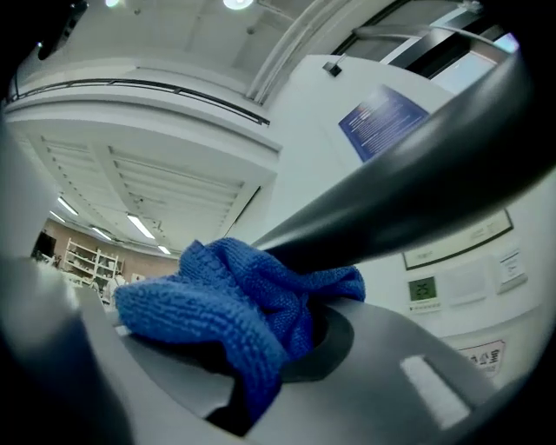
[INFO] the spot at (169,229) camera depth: 2.587 metres.
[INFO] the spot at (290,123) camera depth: 1.056 metres.
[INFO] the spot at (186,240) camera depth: 3.197 metres.
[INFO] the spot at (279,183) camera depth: 0.999 metres.
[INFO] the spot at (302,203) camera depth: 0.693 metres.
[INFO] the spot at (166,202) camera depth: 1.727 metres.
